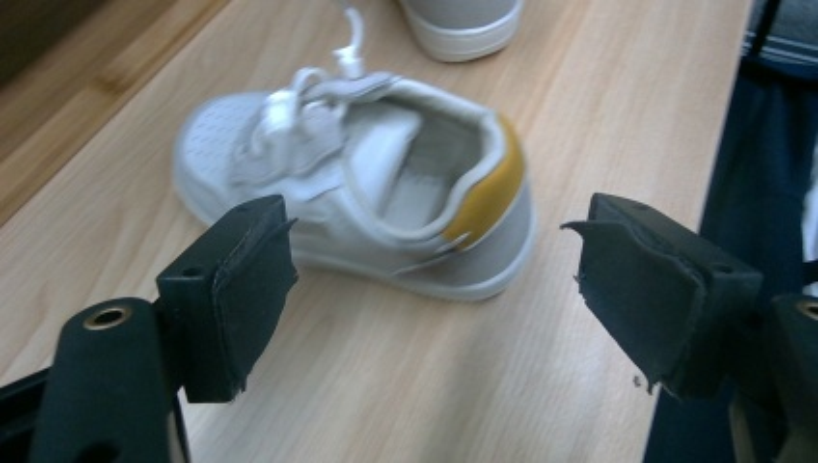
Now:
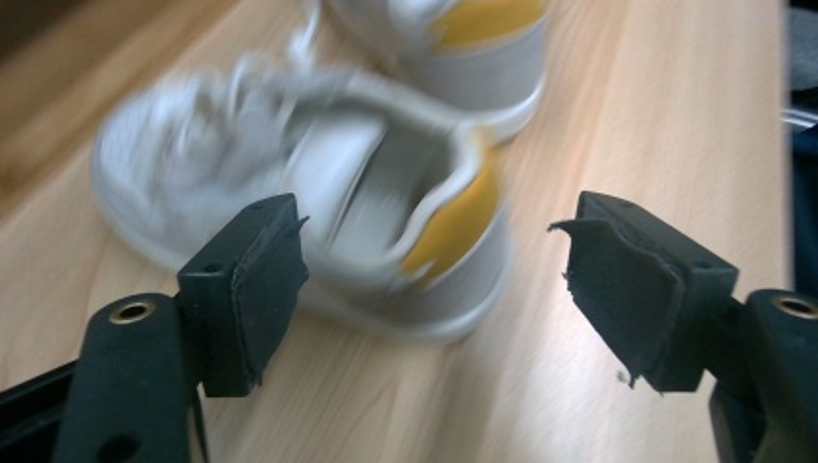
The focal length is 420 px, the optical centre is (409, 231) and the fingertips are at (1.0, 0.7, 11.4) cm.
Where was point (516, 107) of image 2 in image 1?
[497, 22]
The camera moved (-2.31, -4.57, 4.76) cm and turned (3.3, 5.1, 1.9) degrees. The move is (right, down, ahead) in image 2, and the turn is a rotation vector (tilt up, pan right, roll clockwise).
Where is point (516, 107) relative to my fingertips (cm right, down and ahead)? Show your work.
In image 1: (497, 22)
Lens distortion: small
Without the rotation = (497, 22) rotated by (-3.3, -5.1, -1.9) degrees = (451, 52)
Parallax in x = 451 - 516 = -65 px
Pixels from centre = 451 - 409 = 42 px
Depth = (focal length × move right - pixels from centre × move ahead) / parallax = (420 × (-2.31) - 42 × 4.76) / (-65) = (-970.2 - 199.92) / (-65) = -1170.12 / (-65) = 18.0 cm
Right of the camera = (x - centre x) × depth / focal length = (516 - 409) × 18.0 / 420 = 4.6 cm
Down from the camera = (y - centre y) × depth / focal length = (107 - 231) × 18.0 / 420 = -5.3 cm
From the fingertips = (right, down, depth) - fingertips = (4.6, -5.3, 18.0) - (1.0, 0.7, 11.4) = (3.6, -6.0, 6.6) cm
Between the fingers? no
